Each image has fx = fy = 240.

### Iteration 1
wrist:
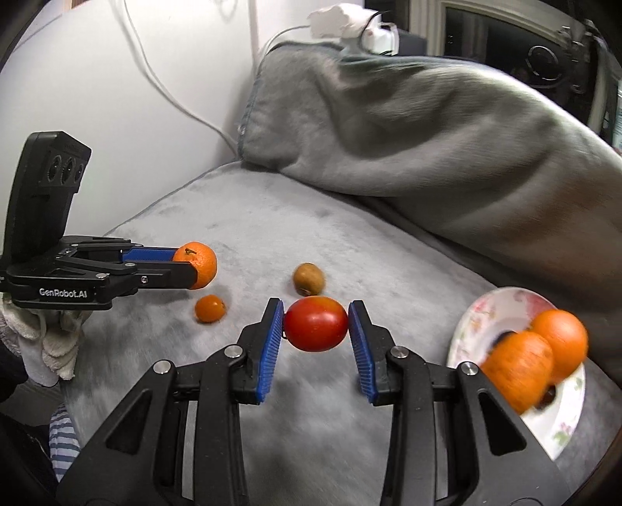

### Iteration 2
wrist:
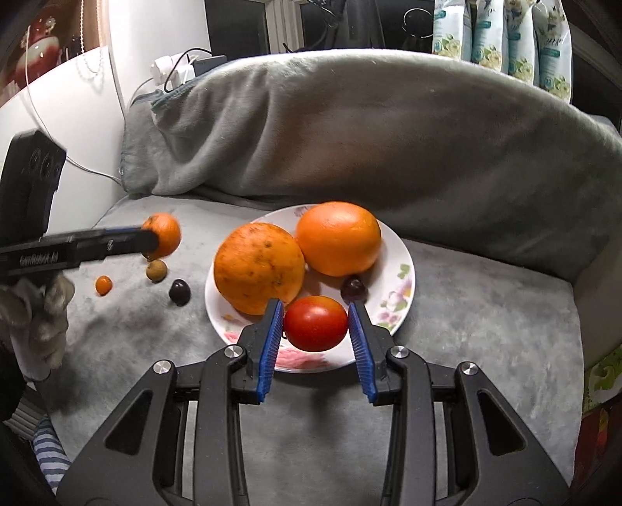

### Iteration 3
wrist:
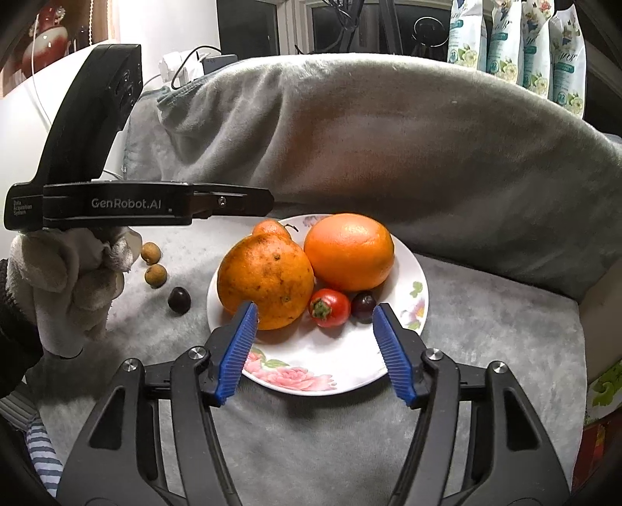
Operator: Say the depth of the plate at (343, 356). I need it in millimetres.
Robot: Approx. 157 mm.
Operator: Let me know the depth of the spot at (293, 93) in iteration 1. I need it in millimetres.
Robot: Approx. 291 mm.
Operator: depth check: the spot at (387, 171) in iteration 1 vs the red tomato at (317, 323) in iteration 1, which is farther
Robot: The spot at (387, 171) in iteration 1.
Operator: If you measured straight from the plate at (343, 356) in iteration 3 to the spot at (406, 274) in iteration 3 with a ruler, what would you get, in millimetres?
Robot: Approx. 87 mm.
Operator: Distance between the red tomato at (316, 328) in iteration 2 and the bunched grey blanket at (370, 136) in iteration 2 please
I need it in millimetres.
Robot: Approx. 175 mm.
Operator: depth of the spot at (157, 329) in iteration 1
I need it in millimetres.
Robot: Approx. 181 mm.
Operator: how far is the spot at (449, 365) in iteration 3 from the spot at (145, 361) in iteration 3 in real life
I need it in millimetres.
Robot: Approx. 232 mm.
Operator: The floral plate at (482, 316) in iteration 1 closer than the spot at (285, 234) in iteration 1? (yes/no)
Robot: Yes.
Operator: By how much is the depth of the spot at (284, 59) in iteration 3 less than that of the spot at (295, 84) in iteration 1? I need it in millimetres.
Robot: 92 mm.
